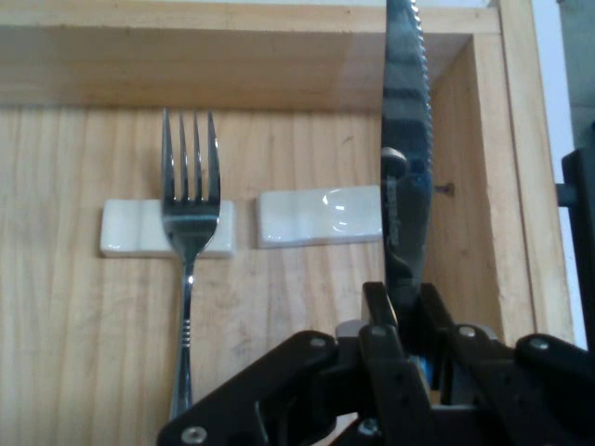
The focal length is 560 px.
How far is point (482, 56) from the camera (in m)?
0.279
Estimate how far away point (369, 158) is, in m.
0.355
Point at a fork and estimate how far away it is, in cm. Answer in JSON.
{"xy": [191, 213], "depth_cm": 31.6}
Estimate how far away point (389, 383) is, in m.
0.109
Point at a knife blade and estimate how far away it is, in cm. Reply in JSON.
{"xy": [407, 138], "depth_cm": 17.1}
